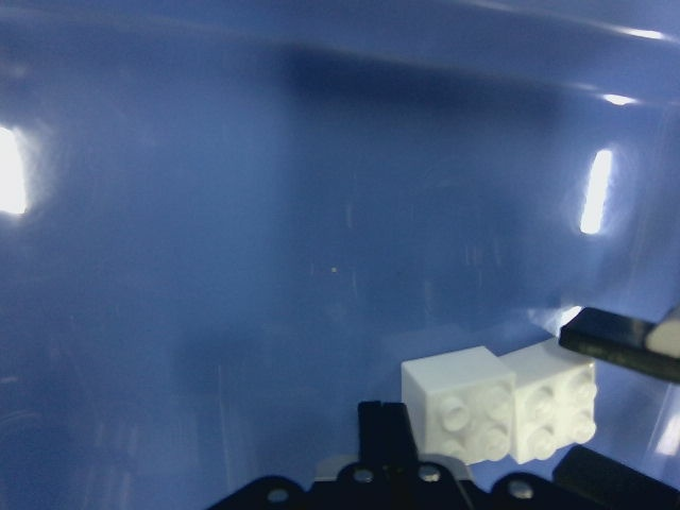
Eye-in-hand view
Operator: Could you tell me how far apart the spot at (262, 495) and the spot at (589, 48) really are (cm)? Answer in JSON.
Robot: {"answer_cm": 14.3}
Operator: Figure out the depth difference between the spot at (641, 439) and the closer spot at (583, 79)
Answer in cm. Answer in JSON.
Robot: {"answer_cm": 7.2}
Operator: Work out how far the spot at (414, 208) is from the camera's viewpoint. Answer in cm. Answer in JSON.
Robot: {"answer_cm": 15.2}
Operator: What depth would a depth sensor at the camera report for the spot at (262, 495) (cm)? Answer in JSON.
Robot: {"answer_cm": 10.4}
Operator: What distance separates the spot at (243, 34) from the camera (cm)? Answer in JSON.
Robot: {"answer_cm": 12.0}
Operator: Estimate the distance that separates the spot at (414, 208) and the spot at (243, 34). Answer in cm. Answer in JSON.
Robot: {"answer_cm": 6.9}
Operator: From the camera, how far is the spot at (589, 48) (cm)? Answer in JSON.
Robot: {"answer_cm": 13.8}
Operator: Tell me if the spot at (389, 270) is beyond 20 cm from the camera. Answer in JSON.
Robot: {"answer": false}
